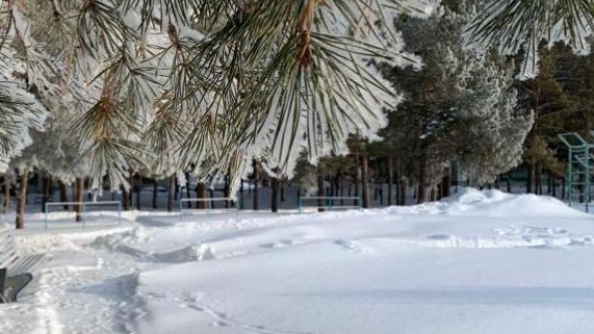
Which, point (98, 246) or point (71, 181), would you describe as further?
point (71, 181)

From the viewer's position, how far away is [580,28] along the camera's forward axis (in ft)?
5.46

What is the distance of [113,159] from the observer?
2.47m

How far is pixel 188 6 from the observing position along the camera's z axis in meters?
2.03

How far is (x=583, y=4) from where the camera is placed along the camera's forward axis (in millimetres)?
1630

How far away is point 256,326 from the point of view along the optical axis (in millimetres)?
6537

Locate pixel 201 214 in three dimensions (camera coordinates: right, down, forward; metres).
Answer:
(-3.42, 1.71, 24.31)

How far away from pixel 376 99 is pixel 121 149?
1.50m

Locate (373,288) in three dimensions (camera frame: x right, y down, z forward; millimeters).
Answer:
(843, 1356, 7798)

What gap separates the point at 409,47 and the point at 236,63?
23.6 metres

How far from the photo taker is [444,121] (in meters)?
27.2

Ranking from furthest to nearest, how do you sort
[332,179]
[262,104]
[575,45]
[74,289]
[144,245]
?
[332,179] > [144,245] > [74,289] > [575,45] > [262,104]

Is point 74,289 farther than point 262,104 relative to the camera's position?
Yes

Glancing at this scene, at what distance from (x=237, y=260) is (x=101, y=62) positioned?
7954 mm

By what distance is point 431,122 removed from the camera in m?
27.5

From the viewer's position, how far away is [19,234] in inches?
725

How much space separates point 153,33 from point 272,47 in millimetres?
1598

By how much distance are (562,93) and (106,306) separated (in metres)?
27.2

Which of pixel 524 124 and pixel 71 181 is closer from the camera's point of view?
pixel 71 181

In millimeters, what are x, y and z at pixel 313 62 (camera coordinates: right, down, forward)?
(28, -183, 1227)

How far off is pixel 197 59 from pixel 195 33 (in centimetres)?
46

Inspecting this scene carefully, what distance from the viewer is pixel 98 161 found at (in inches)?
96.9

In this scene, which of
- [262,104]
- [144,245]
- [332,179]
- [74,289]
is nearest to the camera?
[262,104]
